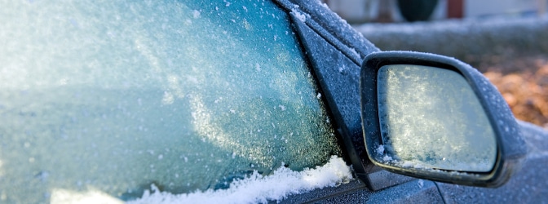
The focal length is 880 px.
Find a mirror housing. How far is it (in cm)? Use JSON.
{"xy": [487, 104], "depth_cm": 95.3}
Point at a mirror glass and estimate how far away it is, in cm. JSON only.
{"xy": [432, 121], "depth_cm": 104.2}
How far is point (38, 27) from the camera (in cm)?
87.0
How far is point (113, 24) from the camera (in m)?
0.92
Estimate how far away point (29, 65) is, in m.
0.86
